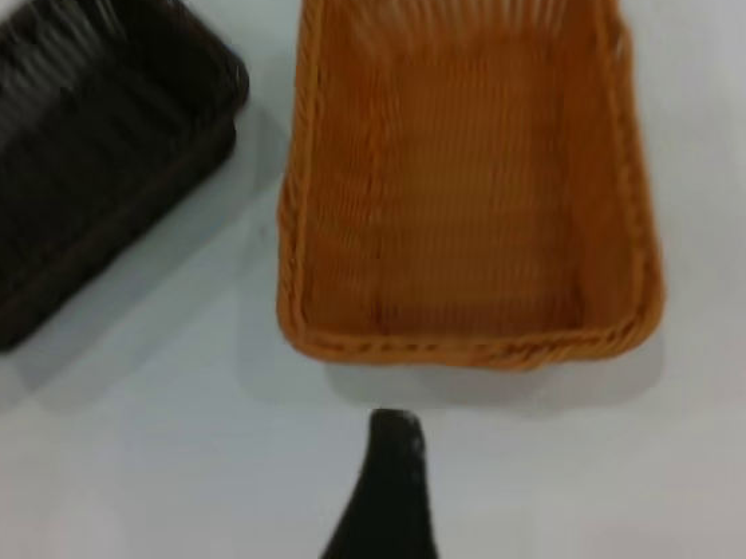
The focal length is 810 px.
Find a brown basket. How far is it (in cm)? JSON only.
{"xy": [472, 144], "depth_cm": 53.8}
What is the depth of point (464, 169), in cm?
53.1
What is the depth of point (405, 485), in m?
0.100
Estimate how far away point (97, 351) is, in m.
0.557
